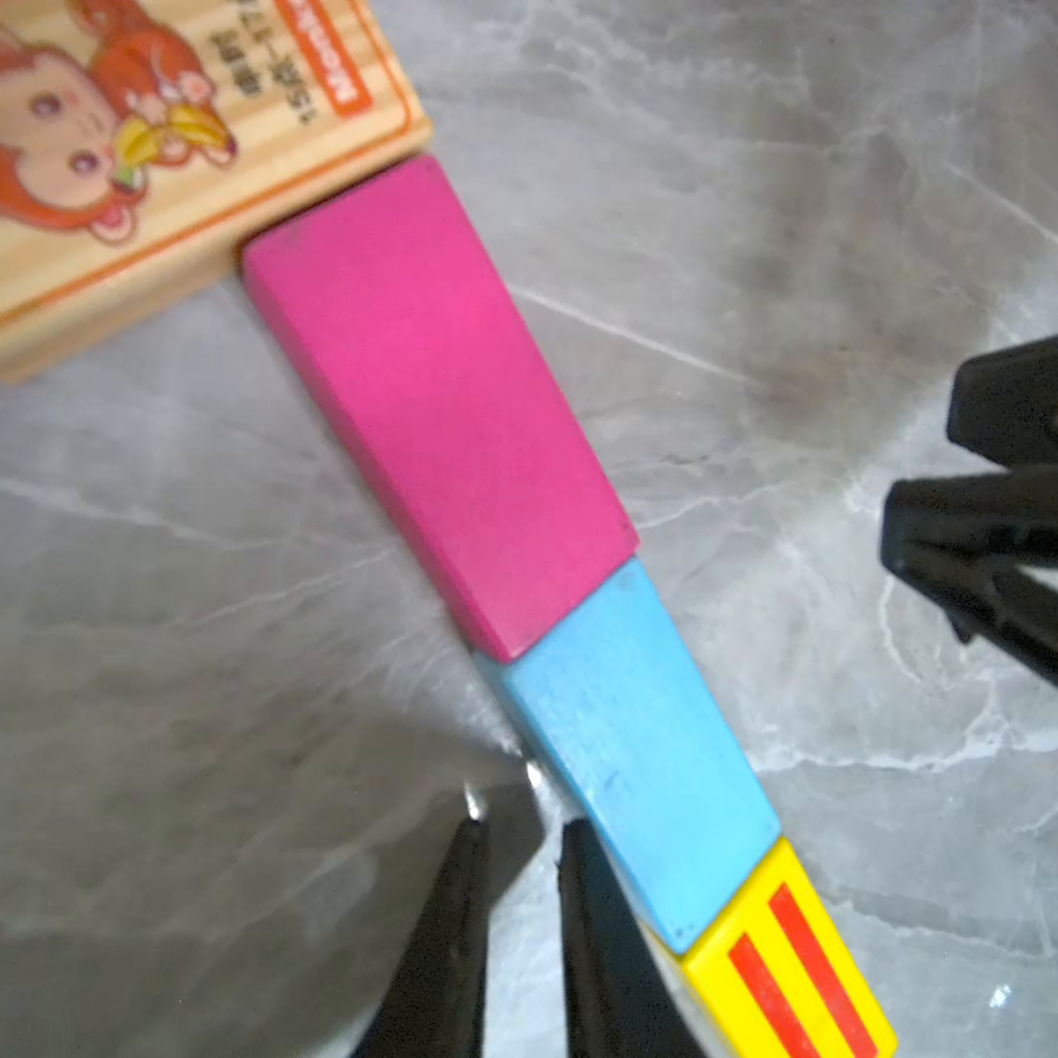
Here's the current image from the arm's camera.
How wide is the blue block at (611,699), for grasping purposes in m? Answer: Around 0.028 metres across.
